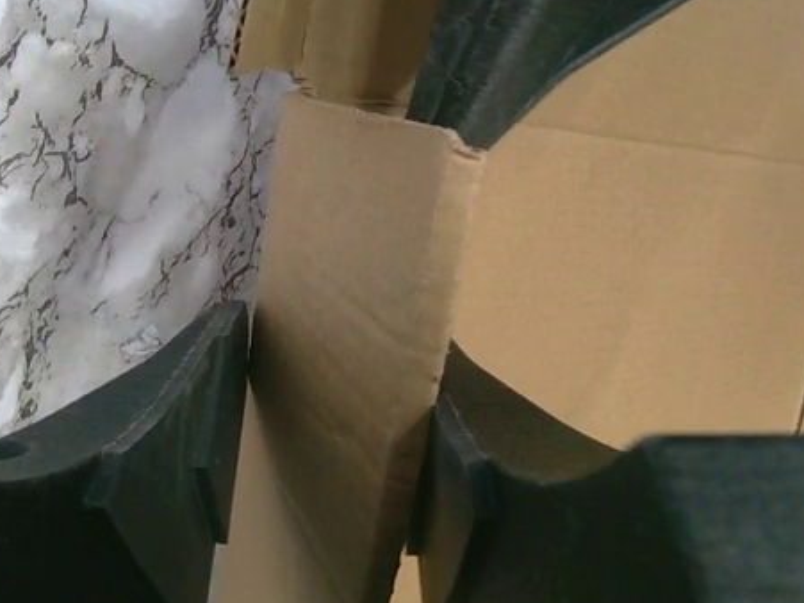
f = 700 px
**Question:** How far are the pincers' tips from the box @ [678, 254]? [cm] Roughly is fine.
**Answer:** 13

